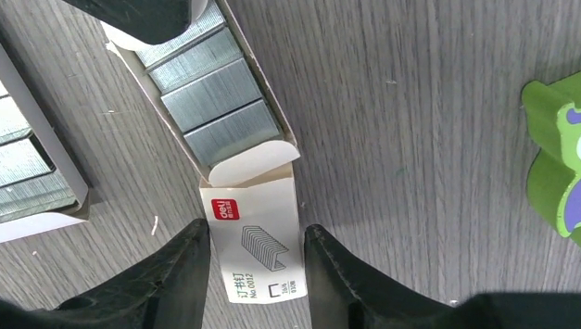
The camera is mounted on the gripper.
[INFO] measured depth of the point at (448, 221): 6.3 in
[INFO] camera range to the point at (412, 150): 5.6 in
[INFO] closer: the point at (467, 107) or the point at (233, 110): the point at (233, 110)
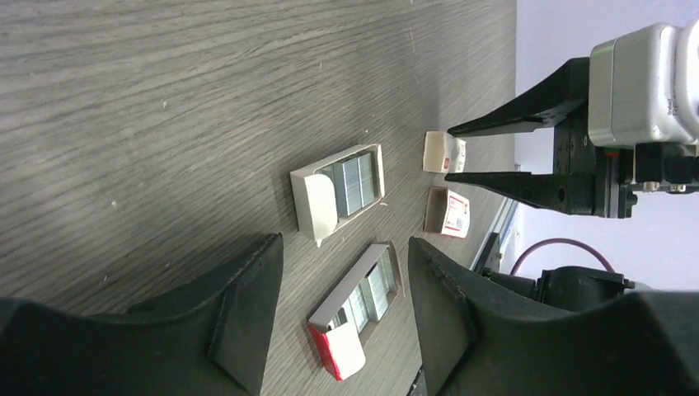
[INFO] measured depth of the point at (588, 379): 1.6 in
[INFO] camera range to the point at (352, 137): 7.6 in
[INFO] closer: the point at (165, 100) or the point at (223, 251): the point at (165, 100)
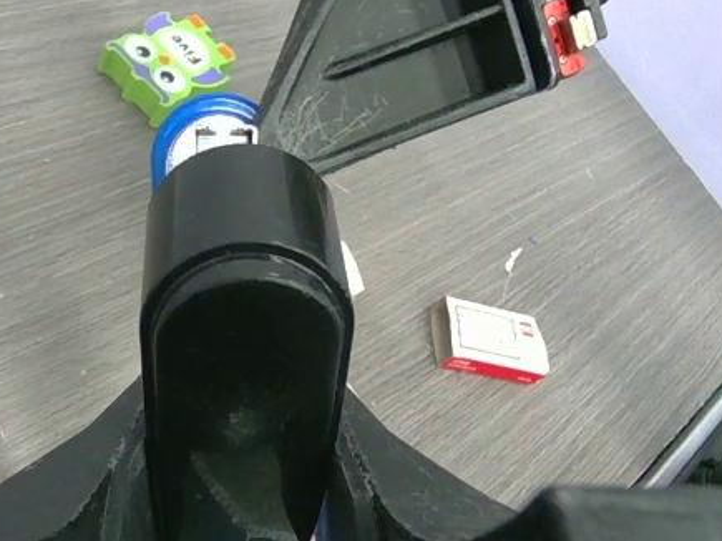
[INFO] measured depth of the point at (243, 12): 18.3 in
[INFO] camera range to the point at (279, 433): 3.8 in
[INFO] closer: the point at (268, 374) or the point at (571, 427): the point at (268, 374)
